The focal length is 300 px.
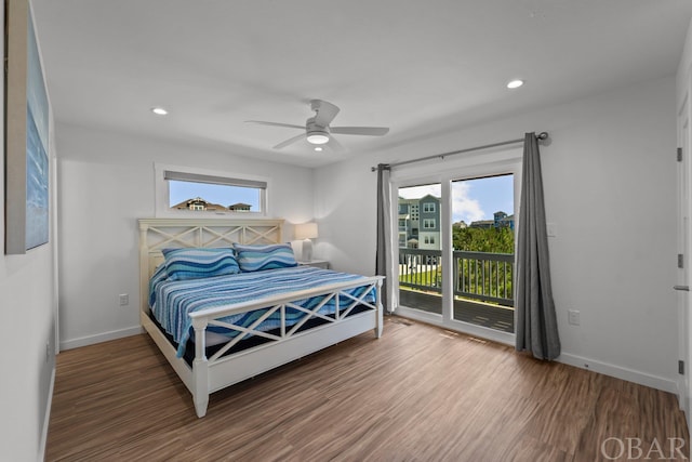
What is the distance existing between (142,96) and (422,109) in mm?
2482

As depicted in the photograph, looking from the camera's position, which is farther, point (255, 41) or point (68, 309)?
point (68, 309)

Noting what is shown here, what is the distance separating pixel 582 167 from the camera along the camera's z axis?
2.67 meters

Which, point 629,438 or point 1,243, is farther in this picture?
point 629,438

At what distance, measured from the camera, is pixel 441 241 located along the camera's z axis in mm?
3764

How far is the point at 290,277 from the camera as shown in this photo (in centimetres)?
346

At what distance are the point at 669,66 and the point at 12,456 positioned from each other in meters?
4.04

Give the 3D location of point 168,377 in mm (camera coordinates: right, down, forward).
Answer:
(-1531, 1256, 2590)

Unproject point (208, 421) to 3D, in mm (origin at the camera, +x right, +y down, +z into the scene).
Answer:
(-915, 1264, 1998)

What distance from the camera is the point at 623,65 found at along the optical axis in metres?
2.12

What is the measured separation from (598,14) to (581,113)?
1.27 m

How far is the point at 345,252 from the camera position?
4.87m

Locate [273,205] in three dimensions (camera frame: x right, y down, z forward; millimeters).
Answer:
(-1182, -420, 4875)

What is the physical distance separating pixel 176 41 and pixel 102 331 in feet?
10.6

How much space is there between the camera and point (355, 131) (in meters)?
2.61

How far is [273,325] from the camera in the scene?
2.50 meters

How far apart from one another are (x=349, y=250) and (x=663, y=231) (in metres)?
3.45

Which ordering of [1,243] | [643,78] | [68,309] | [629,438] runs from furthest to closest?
[68,309], [643,78], [629,438], [1,243]

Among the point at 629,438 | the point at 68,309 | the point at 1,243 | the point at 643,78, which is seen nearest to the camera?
the point at 1,243

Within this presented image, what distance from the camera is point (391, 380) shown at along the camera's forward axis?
2504mm

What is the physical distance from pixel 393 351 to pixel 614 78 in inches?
117

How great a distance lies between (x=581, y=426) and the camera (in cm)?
192
